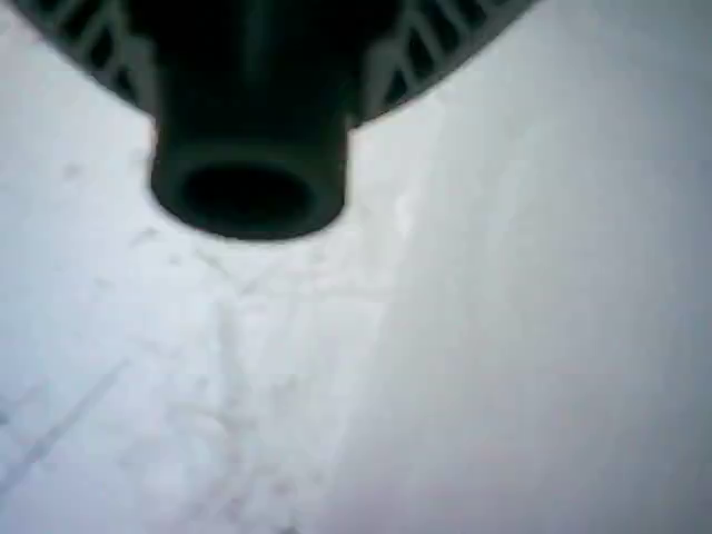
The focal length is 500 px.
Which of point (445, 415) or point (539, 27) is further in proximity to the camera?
point (445, 415)

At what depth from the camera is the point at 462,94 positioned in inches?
7.37

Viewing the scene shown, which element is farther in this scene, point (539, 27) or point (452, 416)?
point (452, 416)

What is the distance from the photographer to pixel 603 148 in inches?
7.66

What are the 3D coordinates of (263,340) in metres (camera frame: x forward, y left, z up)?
(0.229, 0.048, -0.034)

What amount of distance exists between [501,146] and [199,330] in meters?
0.15

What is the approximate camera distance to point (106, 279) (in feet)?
0.71

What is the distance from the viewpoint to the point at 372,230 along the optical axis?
0.21 metres

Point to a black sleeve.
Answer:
(250,167)

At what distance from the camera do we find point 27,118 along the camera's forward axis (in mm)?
192

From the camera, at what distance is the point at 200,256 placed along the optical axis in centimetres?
21.3

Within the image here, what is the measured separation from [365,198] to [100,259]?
0.380 feet

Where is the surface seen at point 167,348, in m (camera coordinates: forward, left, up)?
(0.231, 0.092, -0.037)

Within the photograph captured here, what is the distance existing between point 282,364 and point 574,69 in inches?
6.77

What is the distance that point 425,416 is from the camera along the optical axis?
0.806 ft

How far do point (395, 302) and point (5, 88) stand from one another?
0.568 feet

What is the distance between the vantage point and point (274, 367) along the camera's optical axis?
0.23 m
